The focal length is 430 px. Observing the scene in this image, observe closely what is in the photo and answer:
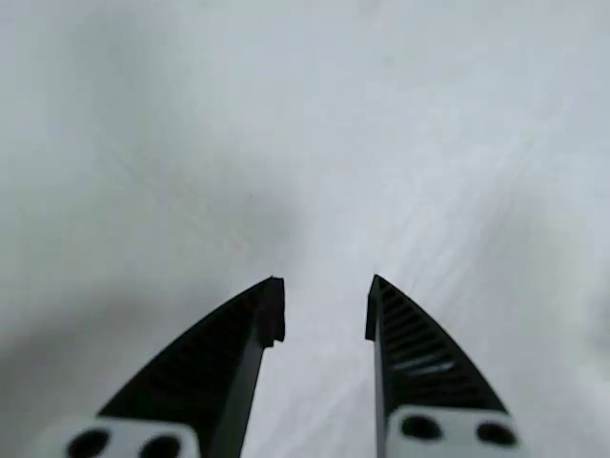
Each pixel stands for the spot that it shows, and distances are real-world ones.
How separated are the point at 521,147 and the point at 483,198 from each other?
0.038 meters

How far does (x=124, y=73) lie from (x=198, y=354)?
15.7cm

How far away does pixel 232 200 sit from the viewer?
0.617 feet

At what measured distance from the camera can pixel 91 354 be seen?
162 mm

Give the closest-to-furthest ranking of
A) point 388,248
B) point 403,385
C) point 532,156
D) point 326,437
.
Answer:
point 403,385 → point 326,437 → point 388,248 → point 532,156

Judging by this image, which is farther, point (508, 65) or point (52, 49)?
point (508, 65)

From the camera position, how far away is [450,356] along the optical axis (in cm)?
9.7

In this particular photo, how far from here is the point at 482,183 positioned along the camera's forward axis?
0.678 ft

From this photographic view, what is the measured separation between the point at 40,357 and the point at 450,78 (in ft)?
0.736

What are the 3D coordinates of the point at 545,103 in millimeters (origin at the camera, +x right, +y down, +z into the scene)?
(127, -65, 228)

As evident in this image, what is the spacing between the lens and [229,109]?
0.203 m

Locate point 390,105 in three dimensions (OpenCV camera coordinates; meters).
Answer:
(0.042, -0.061, 0.215)

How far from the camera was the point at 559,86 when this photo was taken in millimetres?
233

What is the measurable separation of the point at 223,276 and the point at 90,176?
0.237 ft

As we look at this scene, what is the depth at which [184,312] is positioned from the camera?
17.1cm

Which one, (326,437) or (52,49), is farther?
(52,49)

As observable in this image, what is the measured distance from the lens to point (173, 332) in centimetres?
16.8

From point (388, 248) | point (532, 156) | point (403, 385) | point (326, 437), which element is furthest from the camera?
point (532, 156)

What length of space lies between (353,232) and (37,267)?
0.129 m

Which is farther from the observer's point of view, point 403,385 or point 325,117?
point 325,117

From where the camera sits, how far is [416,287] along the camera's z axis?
185mm

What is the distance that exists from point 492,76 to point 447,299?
0.125m

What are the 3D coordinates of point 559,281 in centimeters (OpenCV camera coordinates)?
(11.5, 2.4, 19.5)
